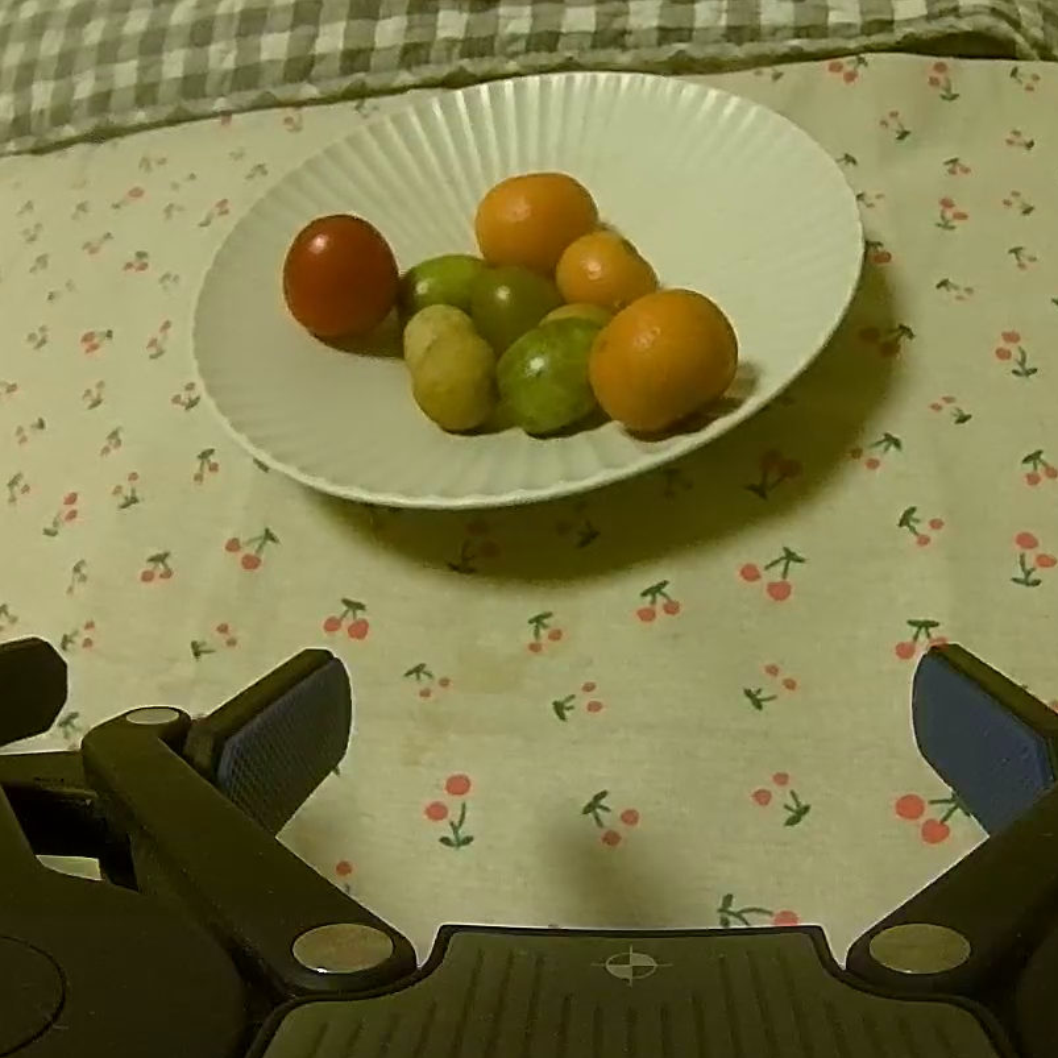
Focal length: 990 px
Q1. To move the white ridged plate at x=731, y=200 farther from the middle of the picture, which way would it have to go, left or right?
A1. right

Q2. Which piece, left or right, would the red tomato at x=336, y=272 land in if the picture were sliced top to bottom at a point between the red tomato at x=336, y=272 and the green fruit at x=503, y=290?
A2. left

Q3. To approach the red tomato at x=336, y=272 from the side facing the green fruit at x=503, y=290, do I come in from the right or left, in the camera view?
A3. right

